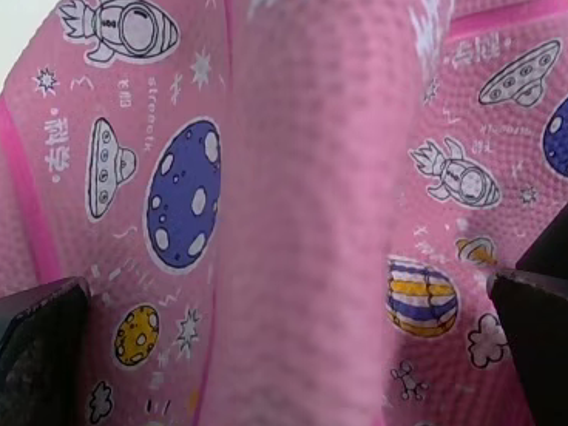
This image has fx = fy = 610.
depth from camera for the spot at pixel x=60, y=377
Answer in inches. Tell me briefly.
In camera coordinates, the spot at pixel x=60, y=377 has a depth of 3.3 in.
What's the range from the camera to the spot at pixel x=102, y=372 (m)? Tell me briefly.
The distance between the lens and the spot at pixel x=102, y=372 is 0.091 m.
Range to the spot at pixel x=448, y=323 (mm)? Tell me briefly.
The spot at pixel x=448, y=323 lies at roughly 108 mm from the camera.
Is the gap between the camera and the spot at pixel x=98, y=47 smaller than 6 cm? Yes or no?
No
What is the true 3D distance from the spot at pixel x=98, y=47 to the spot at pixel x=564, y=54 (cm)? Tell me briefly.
Between the spot at pixel x=98, y=47 and the spot at pixel x=564, y=54, the distance is 9.1 cm.
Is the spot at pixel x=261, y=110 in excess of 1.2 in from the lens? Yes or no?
Yes
